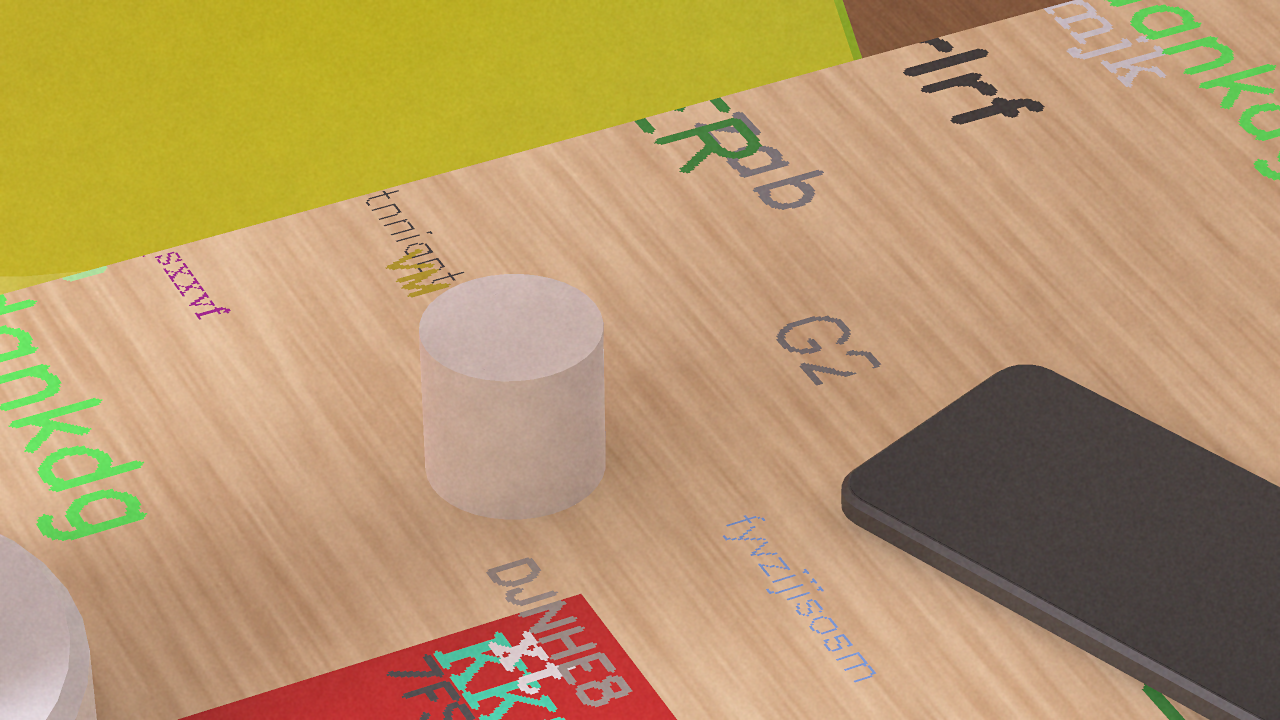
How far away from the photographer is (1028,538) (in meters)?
1.120

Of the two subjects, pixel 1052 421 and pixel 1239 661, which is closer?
pixel 1239 661

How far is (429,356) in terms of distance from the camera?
1127 millimetres

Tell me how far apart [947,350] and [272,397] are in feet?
0.564

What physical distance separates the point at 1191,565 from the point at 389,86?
1117 millimetres

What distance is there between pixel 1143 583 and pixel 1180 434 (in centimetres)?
7.1

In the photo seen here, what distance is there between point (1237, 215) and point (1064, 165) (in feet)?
0.165

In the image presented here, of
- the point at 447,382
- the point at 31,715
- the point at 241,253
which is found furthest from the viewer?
the point at 241,253

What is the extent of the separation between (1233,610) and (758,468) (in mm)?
129

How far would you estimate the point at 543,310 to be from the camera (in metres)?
1.141

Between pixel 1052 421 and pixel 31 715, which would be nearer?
pixel 31 715

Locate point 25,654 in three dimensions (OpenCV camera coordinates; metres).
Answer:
(-0.137, 0.066, 1.047)

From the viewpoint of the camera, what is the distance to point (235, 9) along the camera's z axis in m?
2.243

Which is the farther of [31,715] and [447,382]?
[447,382]

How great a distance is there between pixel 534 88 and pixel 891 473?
3.475 ft

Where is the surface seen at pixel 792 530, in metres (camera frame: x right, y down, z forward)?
(0.037, 0.041, 1.137)

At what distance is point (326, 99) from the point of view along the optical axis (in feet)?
7.145

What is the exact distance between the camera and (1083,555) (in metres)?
1.115

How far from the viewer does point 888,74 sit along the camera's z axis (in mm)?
1302

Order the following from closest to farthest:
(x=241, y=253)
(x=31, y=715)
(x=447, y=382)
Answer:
(x=31, y=715)
(x=447, y=382)
(x=241, y=253)

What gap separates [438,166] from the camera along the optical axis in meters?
2.132

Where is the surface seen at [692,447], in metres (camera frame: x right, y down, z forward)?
(0.013, 0.022, 1.164)

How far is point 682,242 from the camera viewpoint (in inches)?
48.70
